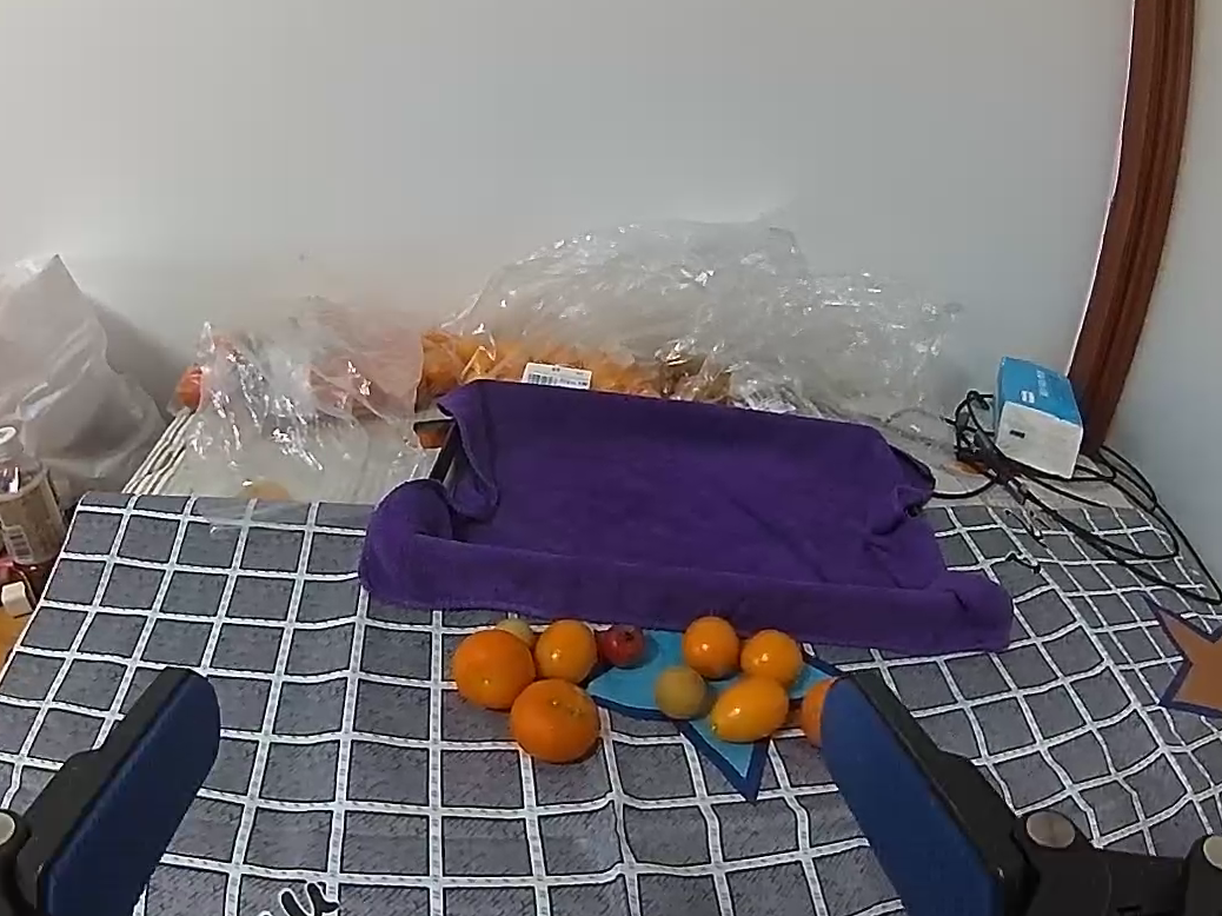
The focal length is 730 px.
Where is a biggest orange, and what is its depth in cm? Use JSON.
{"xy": [555, 719], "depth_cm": 31.0}
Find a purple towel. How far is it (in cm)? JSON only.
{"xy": [676, 511], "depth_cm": 48.2}
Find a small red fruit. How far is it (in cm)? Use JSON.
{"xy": [619, 646], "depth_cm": 36.4}
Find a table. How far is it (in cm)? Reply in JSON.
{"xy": [417, 829], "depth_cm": 28.2}
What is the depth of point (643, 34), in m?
0.54
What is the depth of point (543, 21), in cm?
53.4
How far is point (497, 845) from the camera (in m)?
0.28
